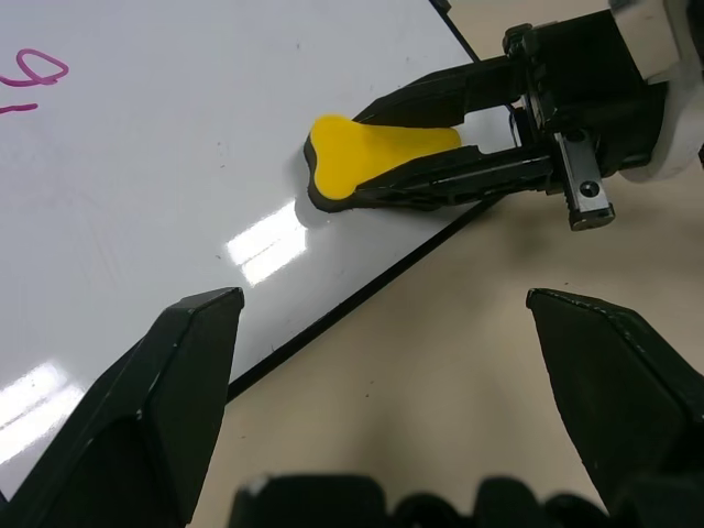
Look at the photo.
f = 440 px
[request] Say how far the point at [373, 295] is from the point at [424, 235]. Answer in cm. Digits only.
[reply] 4.1
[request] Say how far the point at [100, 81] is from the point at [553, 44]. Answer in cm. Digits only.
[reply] 17.9
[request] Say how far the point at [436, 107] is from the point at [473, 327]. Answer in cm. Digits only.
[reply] 9.6
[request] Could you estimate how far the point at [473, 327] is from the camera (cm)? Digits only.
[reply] 19.6
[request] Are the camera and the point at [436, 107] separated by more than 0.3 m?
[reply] no
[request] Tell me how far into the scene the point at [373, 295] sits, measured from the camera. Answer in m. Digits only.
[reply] 0.198
